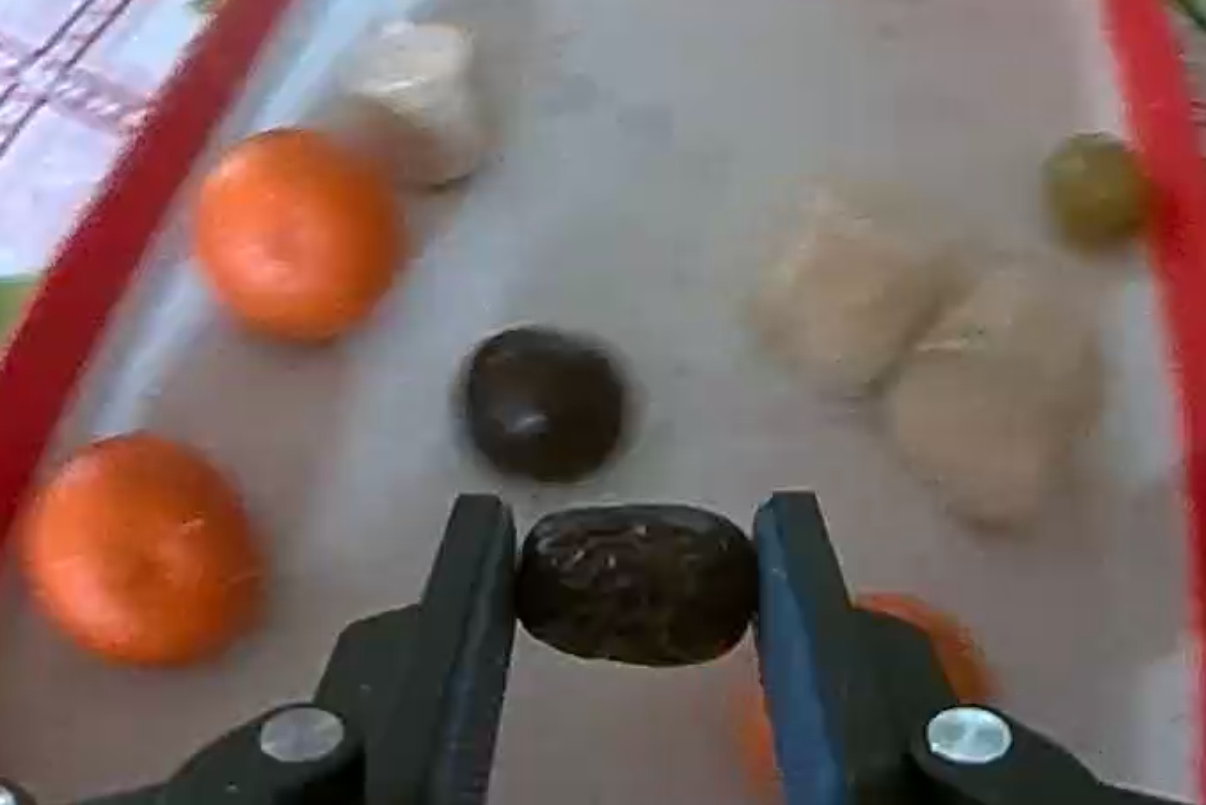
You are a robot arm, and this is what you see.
Prompt: Towing the dark wrinkled date and the green fruit at x=1091, y=189 away from the lens together, is the dark wrinkled date the trailing one? Format: JSON
Response: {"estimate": "yes"}

Prompt: Suppose the camera were aimed squarely at the dark wrinkled date. Which way, left or right, should it pan to center the green fruit at x=1091, y=189? Format: JSON
Response: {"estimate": "right"}

Prompt: If the picture loses rows of pixels from its top, does the dark wrinkled date outlast the green fruit at x=1091, y=189? Format: JSON
Response: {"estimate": "yes"}

Prompt: Does the green fruit at x=1091, y=189 fail to be nearer the camera than the dark wrinkled date? Format: JSON
Response: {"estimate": "yes"}

Prompt: If you walked around to the far side and faced the camera, would the green fruit at x=1091, y=189 be on your left or right relative to the dark wrinkled date? Format: JSON
Response: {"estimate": "left"}

